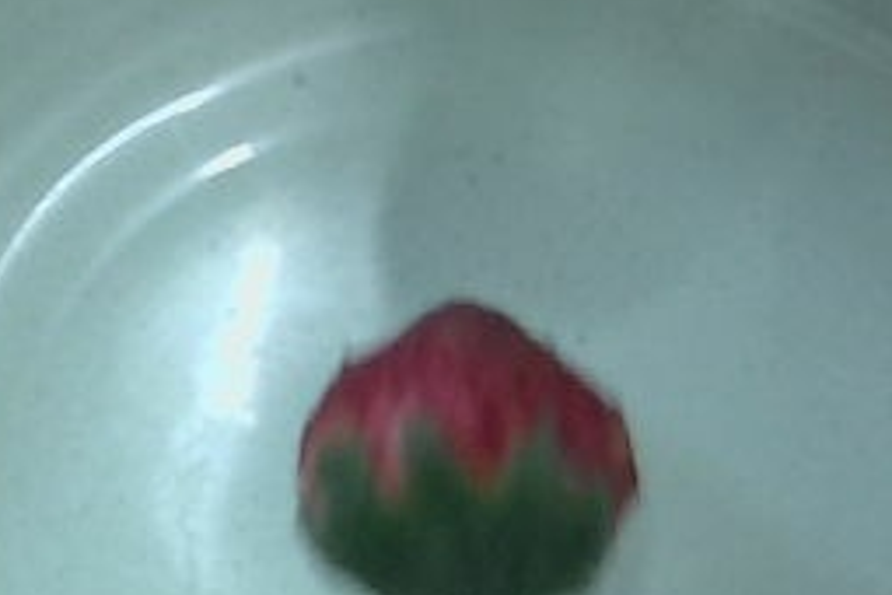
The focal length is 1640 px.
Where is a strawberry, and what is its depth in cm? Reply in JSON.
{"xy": [470, 474], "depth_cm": 17.1}
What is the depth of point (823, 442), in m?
0.180
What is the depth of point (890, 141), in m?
0.160
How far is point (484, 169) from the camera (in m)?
0.171
